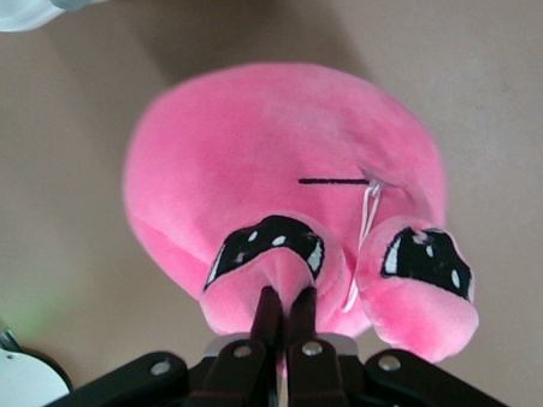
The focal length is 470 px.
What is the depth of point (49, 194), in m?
0.560
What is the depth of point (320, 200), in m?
0.201
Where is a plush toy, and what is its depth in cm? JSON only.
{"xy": [288, 177], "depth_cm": 20.7}
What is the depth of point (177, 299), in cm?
58.3
